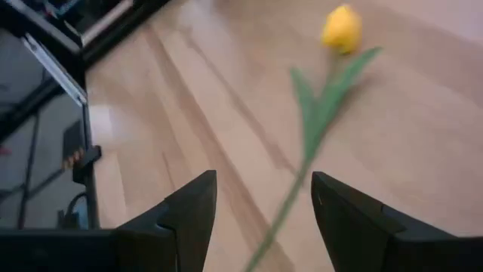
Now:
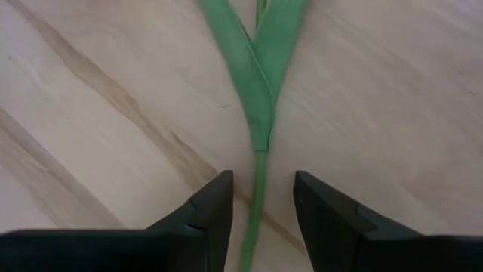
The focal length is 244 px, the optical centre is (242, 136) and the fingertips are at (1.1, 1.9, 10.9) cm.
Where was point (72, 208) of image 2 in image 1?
[223, 164]
